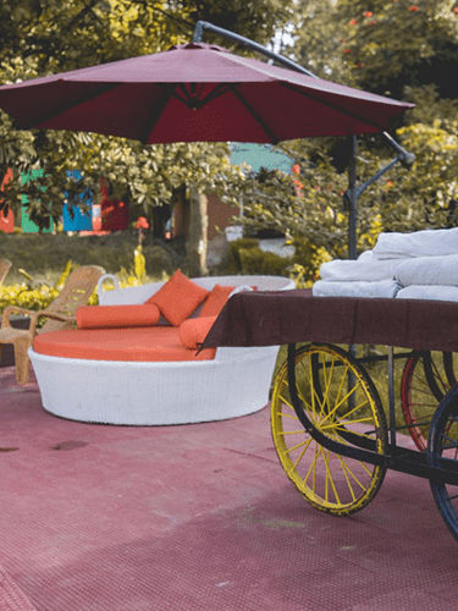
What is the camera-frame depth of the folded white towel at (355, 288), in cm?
347.1
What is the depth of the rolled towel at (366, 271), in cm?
364.3
